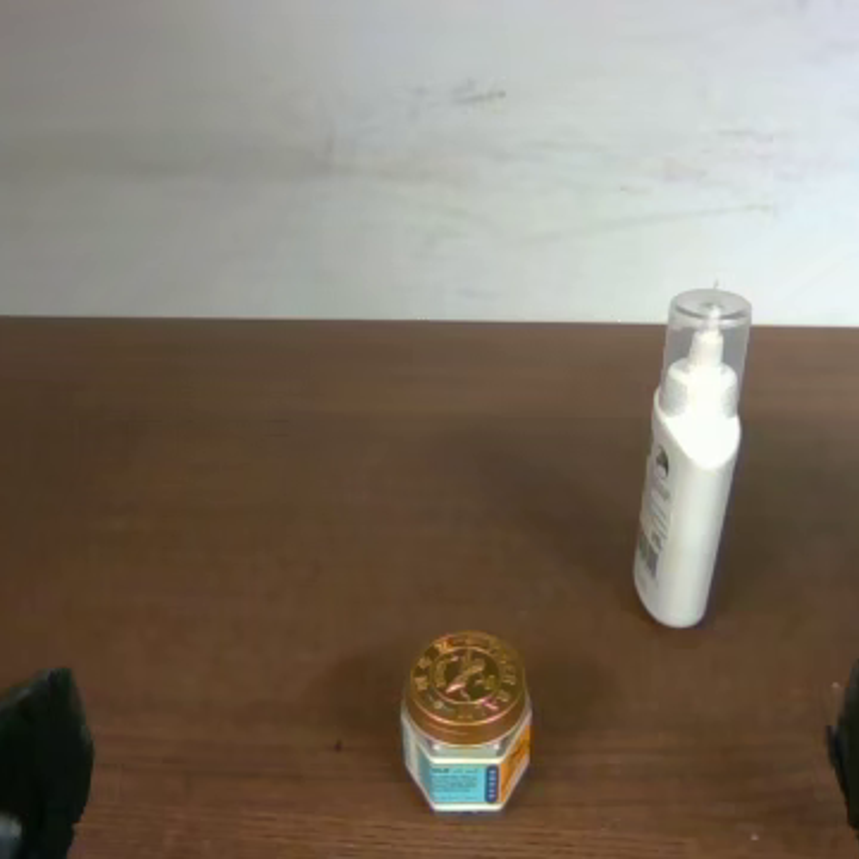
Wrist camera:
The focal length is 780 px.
the white squeeze bottle at (697, 430) horizontal side vs hand	right
jaws-to-small gold-lidded jar at (464, 714) translation	left by 0 centimeters, down by 12 centimeters, forward by 11 centimeters
the white squeeze bottle at (697, 430) camera distance	30 centimeters
